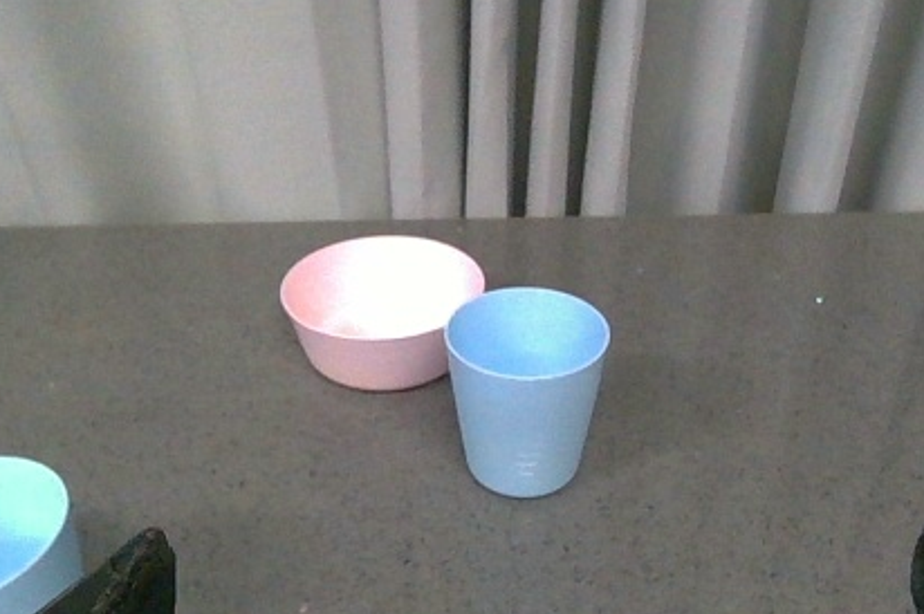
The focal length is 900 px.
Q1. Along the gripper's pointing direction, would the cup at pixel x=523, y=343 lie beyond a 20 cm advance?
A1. Yes

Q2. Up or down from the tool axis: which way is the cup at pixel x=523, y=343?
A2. Down

